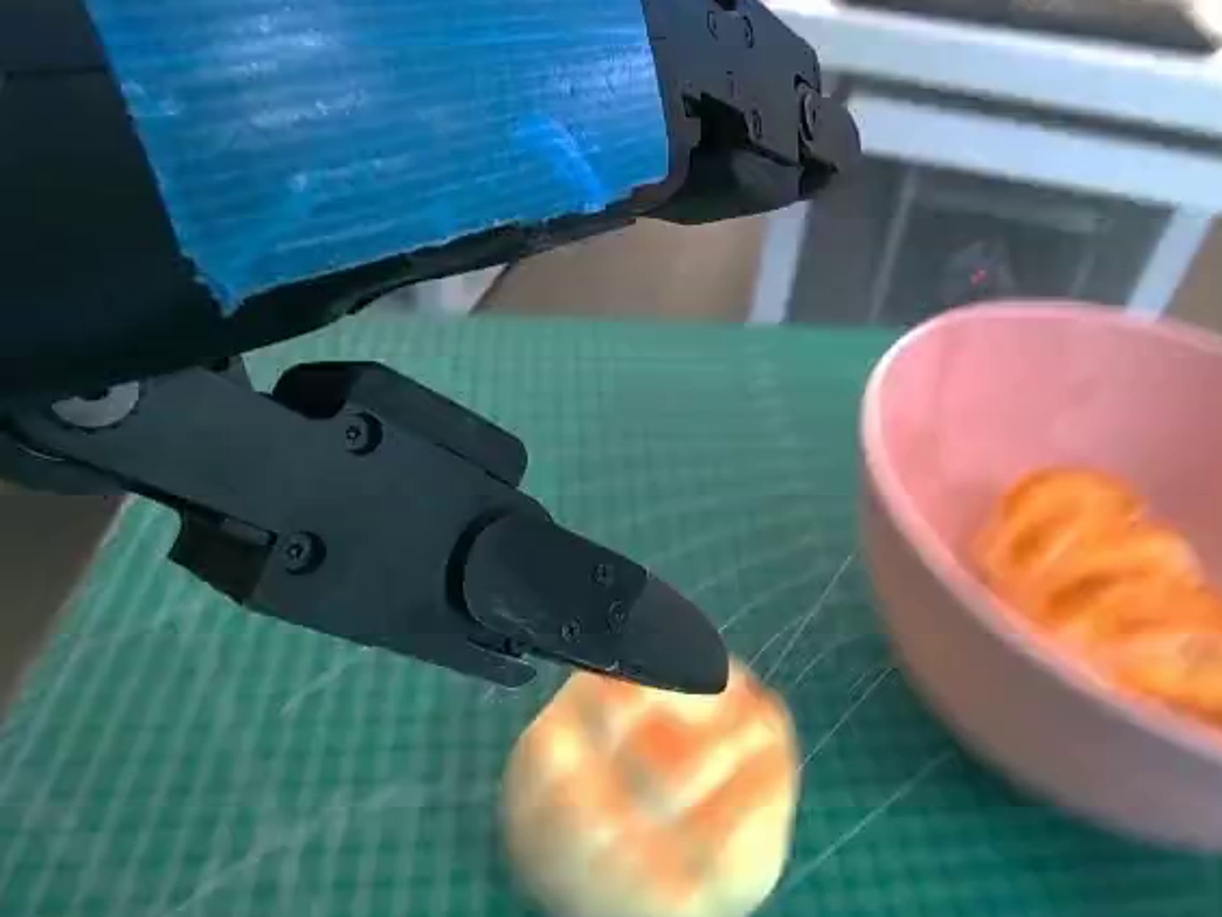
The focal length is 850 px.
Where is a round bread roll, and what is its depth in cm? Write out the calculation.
Position in the image: (652, 799)
Edge pixels: (502, 801), (797, 801)
Span in pixels = 797 - 502 = 295 px
Actual span ≈ 7.5 cm
Depth = focal length * actual span / span in pixels = 850 * 7.5 / 295 = 21.6 cm
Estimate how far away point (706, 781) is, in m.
0.209
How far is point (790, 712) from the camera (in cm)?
27.9
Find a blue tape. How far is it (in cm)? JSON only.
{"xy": [362, 85], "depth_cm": 5.6}
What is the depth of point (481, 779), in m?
0.246
